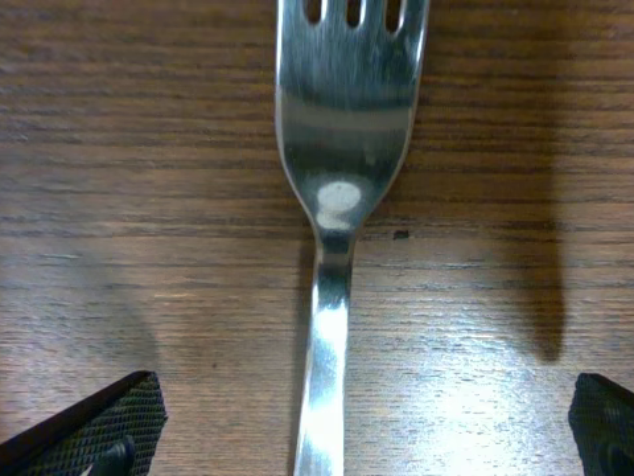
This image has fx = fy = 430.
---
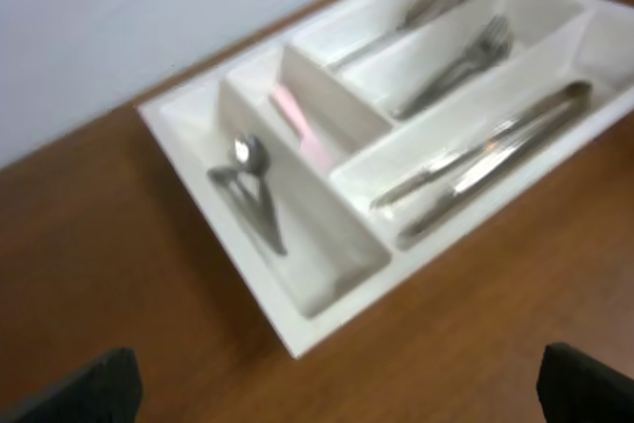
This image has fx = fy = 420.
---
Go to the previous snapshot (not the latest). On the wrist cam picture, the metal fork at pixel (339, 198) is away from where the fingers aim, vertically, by 4.3 centimetres up.
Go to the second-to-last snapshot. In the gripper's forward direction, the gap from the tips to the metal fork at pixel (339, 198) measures 0.7 centimetres.
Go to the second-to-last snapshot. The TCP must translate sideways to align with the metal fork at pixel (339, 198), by 0.4 centimetres to the left.
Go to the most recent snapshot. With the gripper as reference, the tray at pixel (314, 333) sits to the left.
